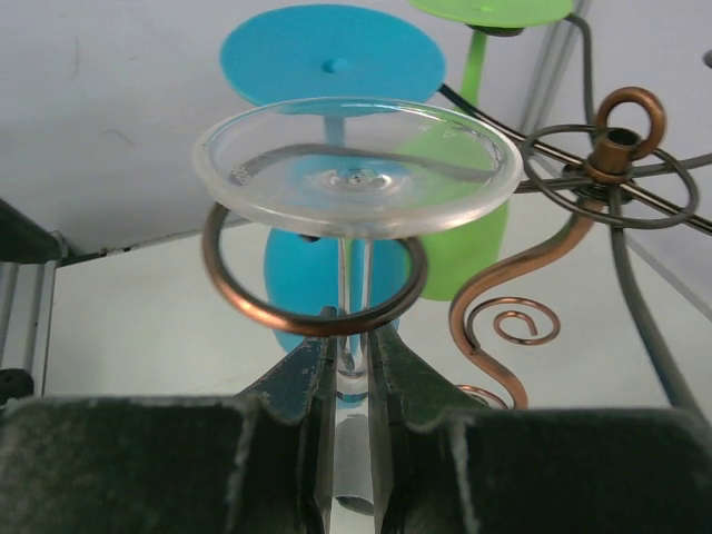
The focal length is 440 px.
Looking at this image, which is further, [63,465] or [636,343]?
[636,343]

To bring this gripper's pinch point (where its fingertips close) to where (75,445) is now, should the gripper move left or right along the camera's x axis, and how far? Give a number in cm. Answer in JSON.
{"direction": "left", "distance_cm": 1.9}

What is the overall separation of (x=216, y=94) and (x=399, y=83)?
1.447 ft

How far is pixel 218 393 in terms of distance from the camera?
423mm

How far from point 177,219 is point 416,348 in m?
0.389

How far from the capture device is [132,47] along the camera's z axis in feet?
1.486

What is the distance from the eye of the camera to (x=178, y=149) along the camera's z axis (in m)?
0.549

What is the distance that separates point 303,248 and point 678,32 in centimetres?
54.9

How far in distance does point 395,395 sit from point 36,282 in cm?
58.2

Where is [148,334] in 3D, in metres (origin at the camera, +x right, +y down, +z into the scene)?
(-0.227, 0.073, 0.465)

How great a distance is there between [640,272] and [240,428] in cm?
63.9

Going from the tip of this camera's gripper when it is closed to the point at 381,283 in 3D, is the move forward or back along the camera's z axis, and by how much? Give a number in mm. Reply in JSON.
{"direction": "forward", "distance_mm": 72}

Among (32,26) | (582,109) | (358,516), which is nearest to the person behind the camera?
(358,516)

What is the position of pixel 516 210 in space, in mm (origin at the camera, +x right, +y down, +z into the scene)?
(227, -81, 626)

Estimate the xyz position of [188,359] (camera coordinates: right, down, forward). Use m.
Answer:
(-0.176, 0.096, 0.446)

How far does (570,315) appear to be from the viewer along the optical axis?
1.649 ft

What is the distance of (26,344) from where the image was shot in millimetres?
453

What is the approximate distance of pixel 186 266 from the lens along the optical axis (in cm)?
53.2

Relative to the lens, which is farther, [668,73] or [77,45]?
[668,73]

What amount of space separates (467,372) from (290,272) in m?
0.299

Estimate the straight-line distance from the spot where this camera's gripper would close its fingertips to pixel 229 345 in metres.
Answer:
0.345

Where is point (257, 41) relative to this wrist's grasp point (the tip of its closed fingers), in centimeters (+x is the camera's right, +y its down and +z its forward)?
(-3.4, -9.7, 0.4)

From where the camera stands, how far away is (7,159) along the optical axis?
1.596 ft

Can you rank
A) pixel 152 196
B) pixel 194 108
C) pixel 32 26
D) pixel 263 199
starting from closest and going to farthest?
pixel 263 199 < pixel 32 26 < pixel 194 108 < pixel 152 196

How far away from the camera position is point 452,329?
225mm

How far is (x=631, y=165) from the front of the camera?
0.139 metres

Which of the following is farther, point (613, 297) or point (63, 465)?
point (613, 297)
